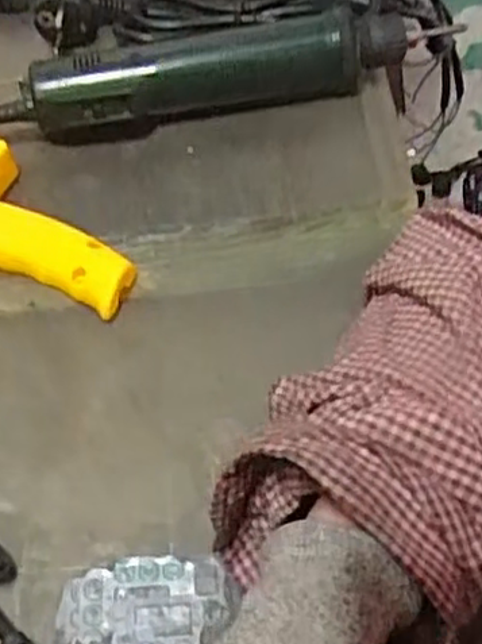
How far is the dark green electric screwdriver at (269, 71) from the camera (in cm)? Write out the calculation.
Opposite edges: (30, 107), (460, 32)
Actual span parallel to the image plane ≈ 25.2 cm
Span in pixels = √((460 - 30)² + (107 - 32)²) = 436 px
Focal length ≈ 840 px
Depth = focal length · actual span / span in pixels = 840 · 25.2 / 436 = 48.6 cm
